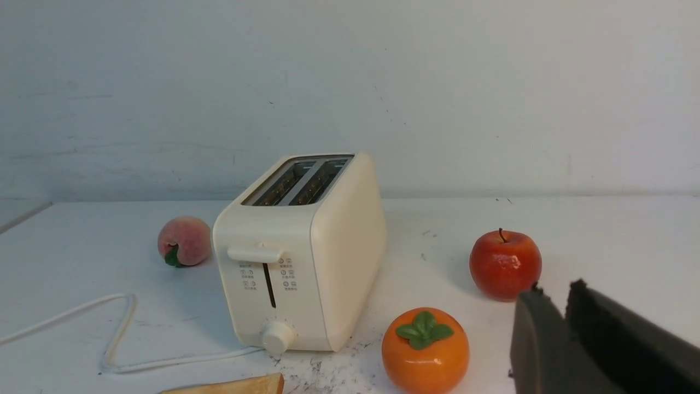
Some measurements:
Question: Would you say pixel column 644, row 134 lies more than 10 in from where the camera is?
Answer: yes

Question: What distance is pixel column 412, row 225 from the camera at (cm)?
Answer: Depth: 81.1 cm.

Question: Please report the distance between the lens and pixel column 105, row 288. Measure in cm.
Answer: Around 77.6 cm.

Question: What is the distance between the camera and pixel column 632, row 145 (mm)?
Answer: Somewhere near 758 mm.

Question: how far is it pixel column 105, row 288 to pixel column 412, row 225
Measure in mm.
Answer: roughly 492 mm

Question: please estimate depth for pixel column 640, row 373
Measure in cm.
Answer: 8.1 cm from the camera.

